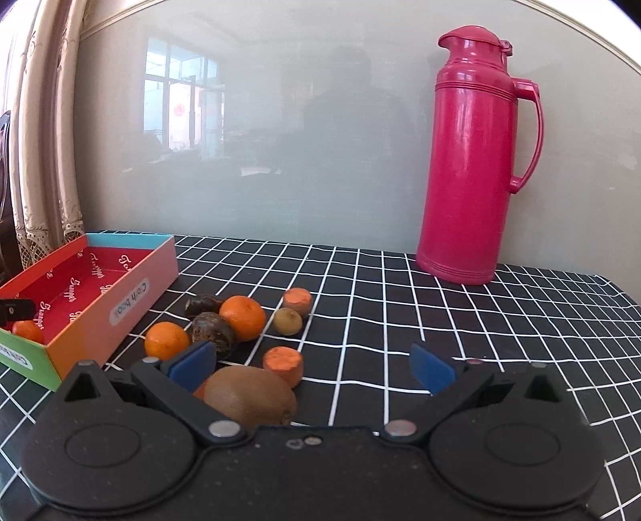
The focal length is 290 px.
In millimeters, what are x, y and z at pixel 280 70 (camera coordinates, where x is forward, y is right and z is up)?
(426, -58, 346)

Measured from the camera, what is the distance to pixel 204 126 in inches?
19.06

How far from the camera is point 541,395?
6.4 centimetres

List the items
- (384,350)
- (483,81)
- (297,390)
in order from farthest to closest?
(483,81) → (384,350) → (297,390)

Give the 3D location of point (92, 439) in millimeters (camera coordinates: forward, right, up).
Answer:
(42, -46, -35)

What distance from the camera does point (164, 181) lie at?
53.8 cm

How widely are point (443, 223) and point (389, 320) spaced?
0.177m

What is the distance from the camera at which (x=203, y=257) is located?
0.437 m

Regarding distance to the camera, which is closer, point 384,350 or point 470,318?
point 384,350

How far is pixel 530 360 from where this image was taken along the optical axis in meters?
0.236

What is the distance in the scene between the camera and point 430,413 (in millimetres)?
60

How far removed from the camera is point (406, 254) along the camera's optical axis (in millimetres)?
483

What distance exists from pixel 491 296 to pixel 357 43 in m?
0.448

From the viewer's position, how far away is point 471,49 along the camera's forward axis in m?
0.282

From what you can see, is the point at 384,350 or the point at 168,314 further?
the point at 168,314

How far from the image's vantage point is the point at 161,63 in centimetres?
43.8

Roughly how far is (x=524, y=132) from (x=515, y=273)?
0.253 m

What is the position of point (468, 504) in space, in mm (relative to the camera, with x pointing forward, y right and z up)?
(33, 26, -39)

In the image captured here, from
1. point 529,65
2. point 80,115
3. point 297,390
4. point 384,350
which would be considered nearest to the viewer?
point 297,390

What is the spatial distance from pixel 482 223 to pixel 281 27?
46.3 cm

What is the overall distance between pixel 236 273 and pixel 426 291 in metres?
0.251

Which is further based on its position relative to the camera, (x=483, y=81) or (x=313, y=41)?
(x=313, y=41)

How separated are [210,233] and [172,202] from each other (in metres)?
0.109
